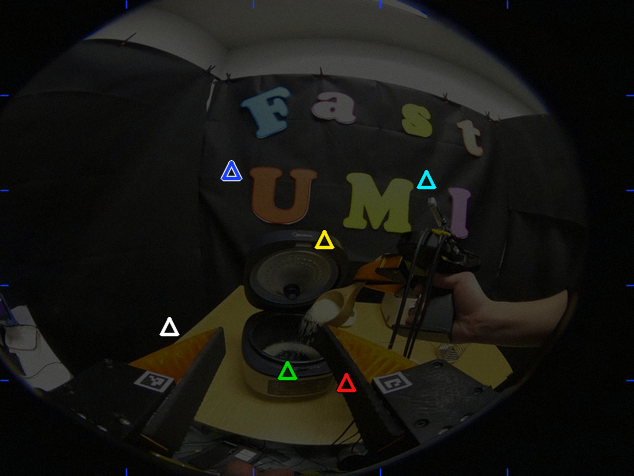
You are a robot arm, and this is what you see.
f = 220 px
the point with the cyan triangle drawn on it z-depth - 949 millimetres
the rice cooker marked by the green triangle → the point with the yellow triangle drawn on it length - 285 millimetres
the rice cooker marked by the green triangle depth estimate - 309 millimetres
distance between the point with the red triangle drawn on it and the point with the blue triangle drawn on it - 1020 millimetres
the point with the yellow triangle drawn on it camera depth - 388 millimetres
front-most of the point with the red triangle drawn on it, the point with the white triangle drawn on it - the point with the red triangle drawn on it
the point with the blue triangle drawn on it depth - 900 millimetres
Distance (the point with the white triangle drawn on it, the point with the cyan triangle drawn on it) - 1521 millimetres
